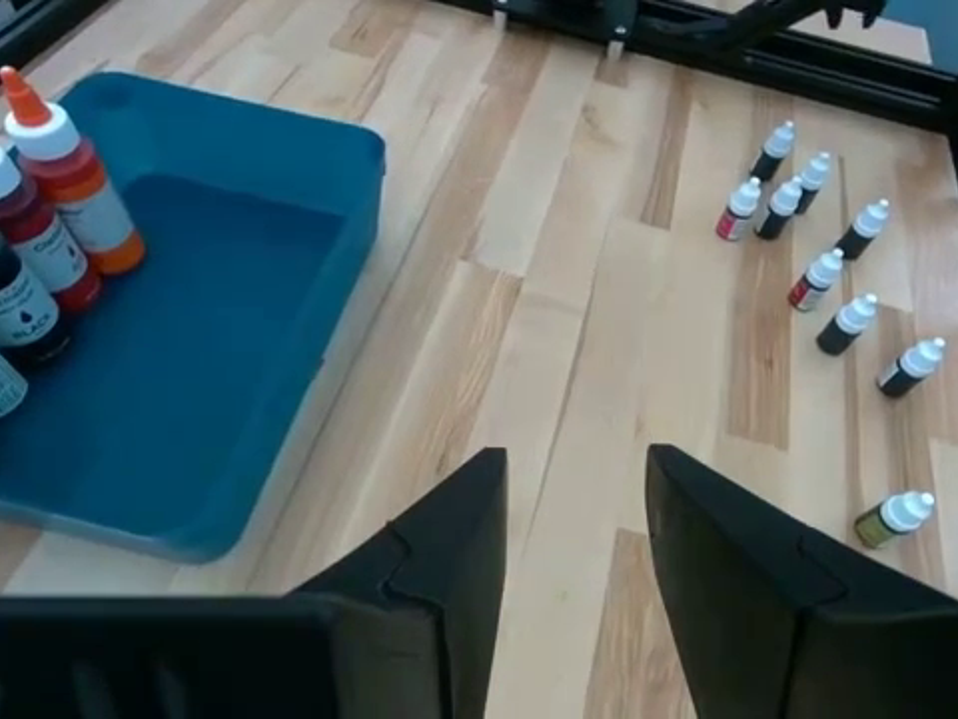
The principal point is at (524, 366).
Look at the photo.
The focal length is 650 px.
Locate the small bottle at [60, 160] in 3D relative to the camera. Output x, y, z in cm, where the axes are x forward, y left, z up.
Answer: (31.6, 22.8, 10.1)
